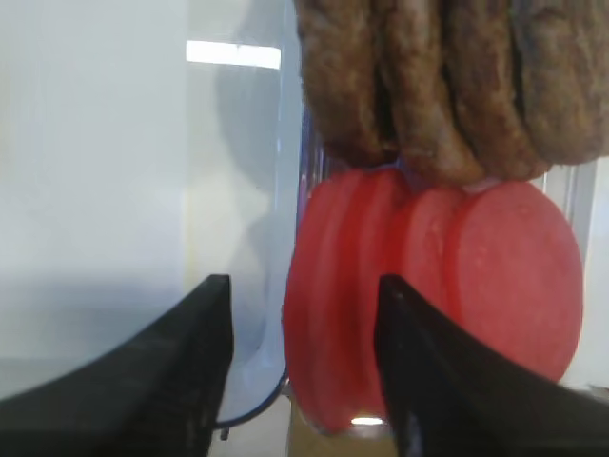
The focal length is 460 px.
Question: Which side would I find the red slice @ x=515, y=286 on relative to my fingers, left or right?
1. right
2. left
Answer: 1. right

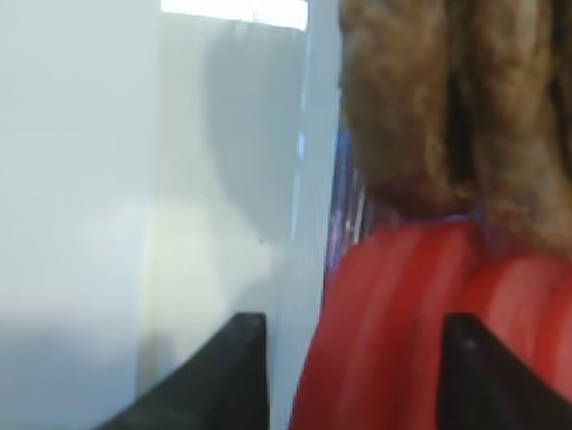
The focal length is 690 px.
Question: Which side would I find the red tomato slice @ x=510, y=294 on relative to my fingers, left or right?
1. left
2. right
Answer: 2. right

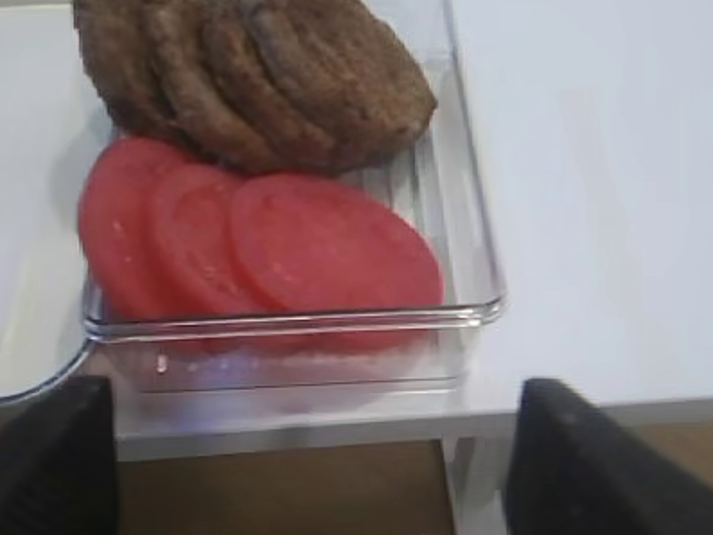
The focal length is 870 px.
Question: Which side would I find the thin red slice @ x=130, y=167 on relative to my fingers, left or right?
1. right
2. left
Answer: 2. left

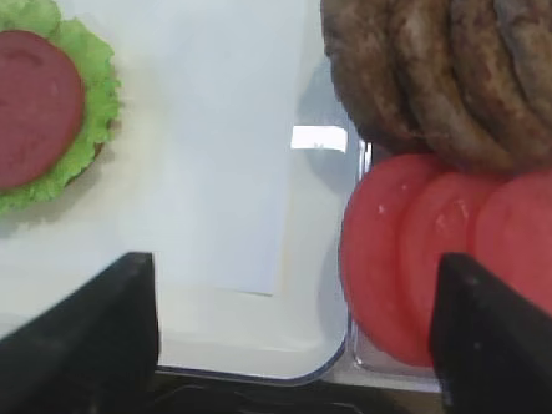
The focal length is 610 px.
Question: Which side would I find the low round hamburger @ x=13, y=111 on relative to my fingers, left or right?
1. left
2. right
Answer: 1. left

